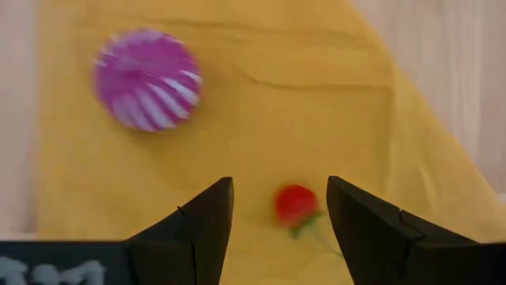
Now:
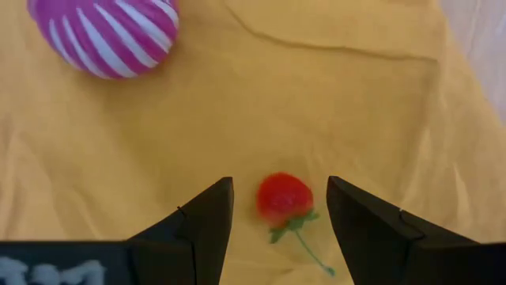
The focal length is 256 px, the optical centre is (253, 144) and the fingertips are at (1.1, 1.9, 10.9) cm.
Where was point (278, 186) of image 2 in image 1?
[290, 194]
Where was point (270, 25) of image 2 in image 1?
[267, 75]
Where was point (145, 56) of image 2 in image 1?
[181, 111]
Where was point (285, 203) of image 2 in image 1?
[298, 206]
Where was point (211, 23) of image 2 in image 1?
[225, 79]
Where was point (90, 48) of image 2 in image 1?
[142, 111]
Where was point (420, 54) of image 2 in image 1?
[378, 84]
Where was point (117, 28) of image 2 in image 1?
[162, 96]
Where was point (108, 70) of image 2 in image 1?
[154, 125]
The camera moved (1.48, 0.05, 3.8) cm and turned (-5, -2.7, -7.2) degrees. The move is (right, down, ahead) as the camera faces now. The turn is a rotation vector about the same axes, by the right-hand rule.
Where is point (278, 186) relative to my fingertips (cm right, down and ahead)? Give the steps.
In image 1: (290, 194)
Lens distortion: small, but the point shifts too little to triangulate reliably
Depth by eye ≈ 12.2 cm
Right of the camera = (x − centre x) × depth / focal length = (278 − 253) × 12.2 / 256 = 1.2 cm
Down from the camera = (y − centre y) × depth / focal length = (186 − 144) × 12.2 / 256 = 2.0 cm
From the fingertips = (right, down, depth) − fingertips = (1.2, 2.0, 12.2) − (1.1, 1.9, 10.9) = (0.1, 0.1, 1.3) cm
Between the fingers? maybe
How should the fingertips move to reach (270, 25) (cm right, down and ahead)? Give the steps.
In image 1: (267, 75)
Lens distortion: small
Corrected for the turn = (267, 75) rotated by (5, 2.7, 7.2) degrees = (290, 53)
Shift in y = 53 − 25 = 28 px
Pixels from centre = 53 − 144 = -91 px
Depth = (focal length × move down − pixels from centre × move ahead) / shift = (256 × 0.05 − (-91) × 3.8) / 28 = (12.8 − (-345.8)) / 28 = 358.6 / 28 = 12.8 cm
Right of the camera = (x − centre x) × depth / focal length = (270 − 253) × 12.8 / 256 = 0.9 cm
Down from the camera = (y − centre y) × depth / focal length = (25 − 144) × 12.8 / 256 = -6.0 cm
From the fingertips = (right, down, depth) − fingertips = (0.9, -6.0, 12.8) − (1.1, 1.9, 10.9) = (-0.2, -7.9, 1.9) cm
Between the fingers? no
